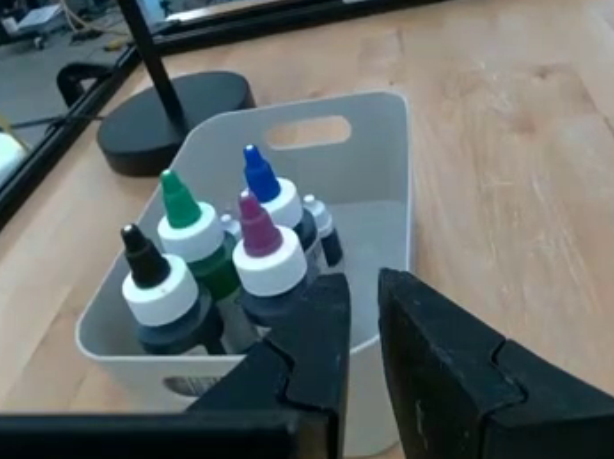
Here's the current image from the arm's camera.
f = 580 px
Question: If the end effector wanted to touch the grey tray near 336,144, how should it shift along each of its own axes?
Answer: Right by 0.9 centimeters, down by 4.7 centimeters, forward by 26.5 centimeters.

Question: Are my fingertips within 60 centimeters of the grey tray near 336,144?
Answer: Yes.

